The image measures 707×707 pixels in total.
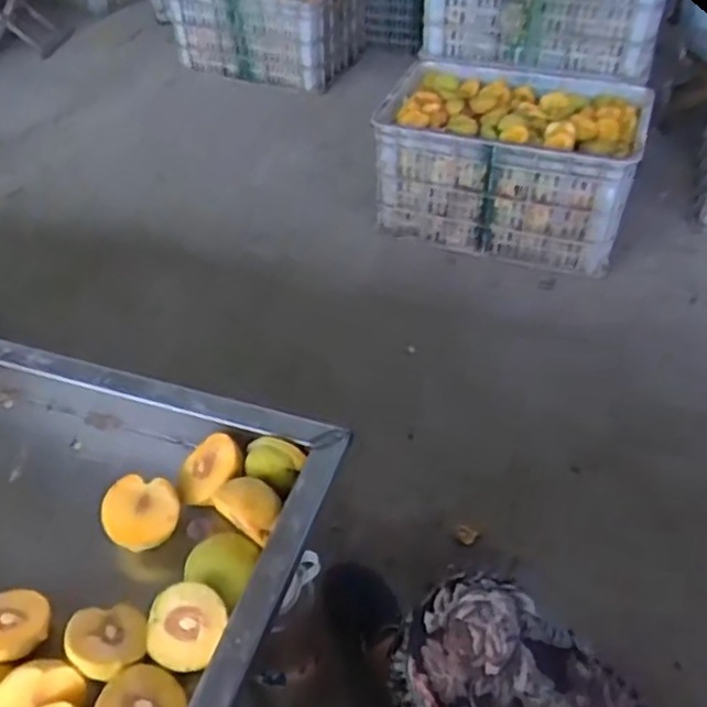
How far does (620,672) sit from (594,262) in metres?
0.797

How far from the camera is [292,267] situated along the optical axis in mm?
1755

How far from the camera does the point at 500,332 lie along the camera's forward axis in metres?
1.347

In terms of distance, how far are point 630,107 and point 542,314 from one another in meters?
0.443

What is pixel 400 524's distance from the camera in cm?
104.2

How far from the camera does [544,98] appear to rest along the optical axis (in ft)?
4.658

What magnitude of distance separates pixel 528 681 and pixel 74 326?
1.335 meters

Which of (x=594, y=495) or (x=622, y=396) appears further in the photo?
(x=622, y=396)

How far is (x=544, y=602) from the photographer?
963 millimetres

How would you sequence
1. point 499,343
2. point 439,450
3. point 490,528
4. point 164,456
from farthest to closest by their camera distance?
point 499,343
point 439,450
point 490,528
point 164,456

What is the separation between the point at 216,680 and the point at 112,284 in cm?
115.9

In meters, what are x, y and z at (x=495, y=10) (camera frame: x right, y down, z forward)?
(0.279, -0.675, 1.369)

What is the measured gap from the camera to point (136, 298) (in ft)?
4.866

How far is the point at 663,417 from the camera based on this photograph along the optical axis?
1.247m

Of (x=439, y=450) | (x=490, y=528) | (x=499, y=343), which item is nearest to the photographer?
(x=490, y=528)

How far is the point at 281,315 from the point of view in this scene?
1355mm

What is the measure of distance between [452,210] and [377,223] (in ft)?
0.572

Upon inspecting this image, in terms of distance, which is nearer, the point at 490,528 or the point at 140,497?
the point at 140,497

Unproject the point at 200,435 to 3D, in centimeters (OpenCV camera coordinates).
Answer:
(-14.3, 7.7, 65.1)

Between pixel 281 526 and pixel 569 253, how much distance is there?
1.047 meters

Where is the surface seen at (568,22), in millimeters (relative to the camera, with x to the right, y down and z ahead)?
(424, -652, 1371)

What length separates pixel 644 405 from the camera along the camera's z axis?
126.3 centimetres

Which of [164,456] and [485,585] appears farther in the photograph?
[164,456]
